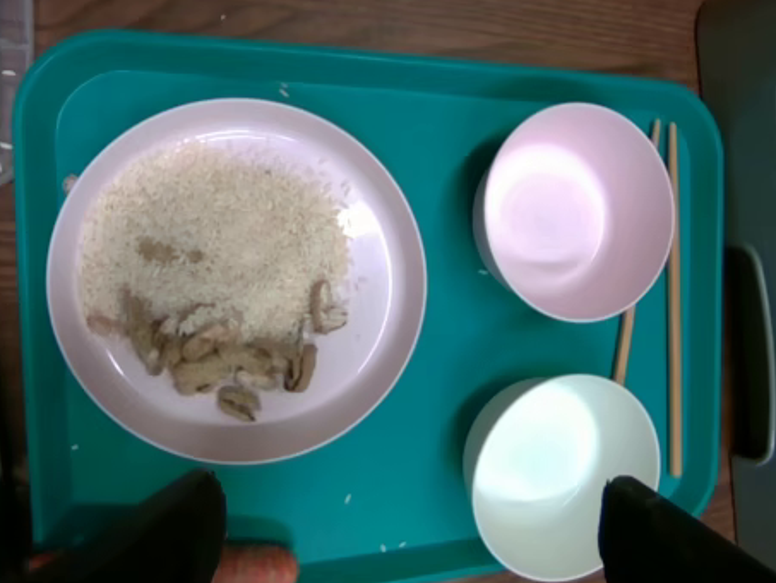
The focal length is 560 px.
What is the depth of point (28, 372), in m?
0.26
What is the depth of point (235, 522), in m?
0.30
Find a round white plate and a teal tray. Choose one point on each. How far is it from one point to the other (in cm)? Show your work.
Round white plate: at (365, 352), depth ≈ 31.6 cm
Teal tray: at (430, 110), depth ≈ 32.4 cm
Gap across the image ≈ 14.5 cm
Depth gap = 32.4 − 31.6 = 0.8 cm
Distance = √(gap across the image² + depth gap²) = √(14.5² + 0.8²) = 14.5 cm
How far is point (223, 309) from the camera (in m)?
0.28
